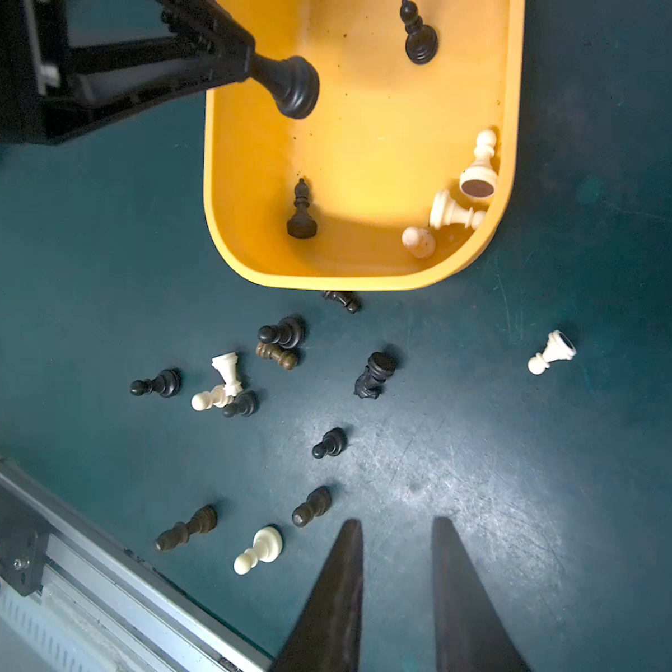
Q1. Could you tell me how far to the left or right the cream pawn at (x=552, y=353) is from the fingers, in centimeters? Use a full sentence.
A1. Centering the tool tip on the cream pawn at (x=552, y=353) calls for a sideways translation of 8.9cm right.

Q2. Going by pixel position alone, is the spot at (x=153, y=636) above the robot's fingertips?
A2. No.

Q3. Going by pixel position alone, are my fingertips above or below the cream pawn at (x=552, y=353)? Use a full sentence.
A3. In the 2D image, the fingertips are below the cream pawn at (x=552, y=353).

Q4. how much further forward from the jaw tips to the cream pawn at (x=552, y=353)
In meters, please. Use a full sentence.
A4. To be level with the cream pawn at (x=552, y=353), the gripper must still advance 0.113m.

